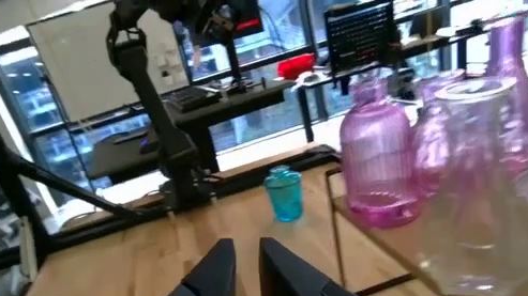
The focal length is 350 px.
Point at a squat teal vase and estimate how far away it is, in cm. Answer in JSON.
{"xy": [284, 197], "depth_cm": 64.1}
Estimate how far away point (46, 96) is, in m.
3.458
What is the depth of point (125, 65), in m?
0.755
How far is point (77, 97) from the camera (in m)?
3.400
